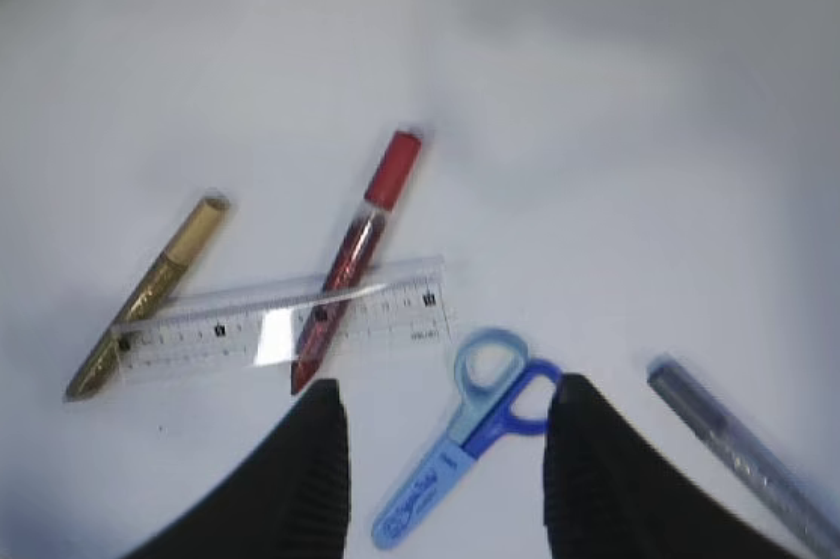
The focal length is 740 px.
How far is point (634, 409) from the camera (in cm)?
31.5
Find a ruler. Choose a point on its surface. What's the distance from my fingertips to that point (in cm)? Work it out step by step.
Where the fingertips would meet: at (441, 398), depth ~ 12.1 cm
Ruler: at (240, 327), depth ~ 33.4 cm
Forward = object depth - fingertip depth = 33.4 - 12.1 = 21.3 cm
Right of the fingertips ~ -9.3 cm
Down from the fingertips ~ 1.3 cm
Straight-line distance = sqrt(forward**2 + right**2 + down**2) = sqrt(21.3**2 + (-9.3)**2 + 1.3**2) = 23.3 cm
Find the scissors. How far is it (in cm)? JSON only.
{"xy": [484, 418], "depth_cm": 32.4}
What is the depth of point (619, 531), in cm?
8.0
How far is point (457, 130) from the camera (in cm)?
31.0
